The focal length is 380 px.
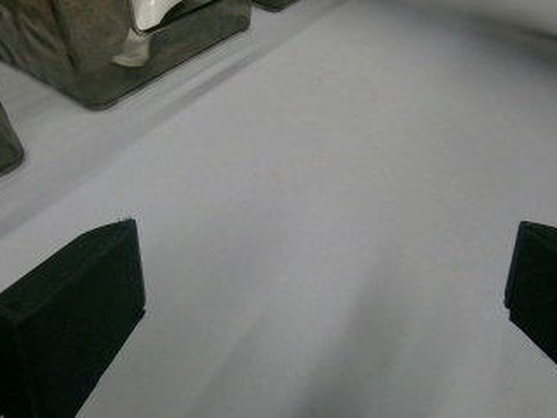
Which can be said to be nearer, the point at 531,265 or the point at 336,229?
the point at 531,265

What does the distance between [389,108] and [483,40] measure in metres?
0.163

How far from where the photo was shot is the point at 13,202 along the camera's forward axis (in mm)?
168

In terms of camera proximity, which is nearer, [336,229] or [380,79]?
[336,229]

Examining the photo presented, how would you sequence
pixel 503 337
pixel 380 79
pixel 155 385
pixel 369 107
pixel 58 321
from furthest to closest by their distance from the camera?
pixel 380 79 > pixel 369 107 > pixel 503 337 > pixel 155 385 > pixel 58 321

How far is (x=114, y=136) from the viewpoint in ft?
0.661

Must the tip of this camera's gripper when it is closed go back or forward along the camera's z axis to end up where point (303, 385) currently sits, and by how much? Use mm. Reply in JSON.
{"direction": "forward", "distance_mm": 18}

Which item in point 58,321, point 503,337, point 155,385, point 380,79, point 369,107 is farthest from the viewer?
point 380,79

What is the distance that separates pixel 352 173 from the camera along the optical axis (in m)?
0.203

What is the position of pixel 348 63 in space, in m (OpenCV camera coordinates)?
(0.052, -0.107, 0.277)

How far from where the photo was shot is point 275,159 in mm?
203

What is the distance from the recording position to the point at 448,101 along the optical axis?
0.258m

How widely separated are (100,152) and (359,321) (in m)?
0.149

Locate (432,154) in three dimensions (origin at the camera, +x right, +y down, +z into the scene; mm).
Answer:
(91, -32, 220)

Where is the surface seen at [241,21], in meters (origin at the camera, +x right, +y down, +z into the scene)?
(-0.028, -0.139, 0.280)

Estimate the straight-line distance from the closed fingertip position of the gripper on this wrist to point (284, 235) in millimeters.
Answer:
60

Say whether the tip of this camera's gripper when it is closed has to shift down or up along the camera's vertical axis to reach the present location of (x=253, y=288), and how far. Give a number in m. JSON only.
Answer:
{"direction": "down", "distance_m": 0.024}

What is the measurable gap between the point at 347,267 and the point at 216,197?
69mm

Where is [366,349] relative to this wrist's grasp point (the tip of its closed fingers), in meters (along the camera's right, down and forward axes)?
(0.020, 0.046, 0.029)

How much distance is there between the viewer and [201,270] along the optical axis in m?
0.156

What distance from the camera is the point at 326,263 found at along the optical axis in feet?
0.539

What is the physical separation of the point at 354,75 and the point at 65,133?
0.612 ft

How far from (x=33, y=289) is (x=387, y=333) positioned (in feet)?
0.404

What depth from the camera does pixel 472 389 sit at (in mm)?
136

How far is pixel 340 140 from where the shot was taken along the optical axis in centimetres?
21.9

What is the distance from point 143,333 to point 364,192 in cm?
12.1

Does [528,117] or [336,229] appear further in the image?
[528,117]
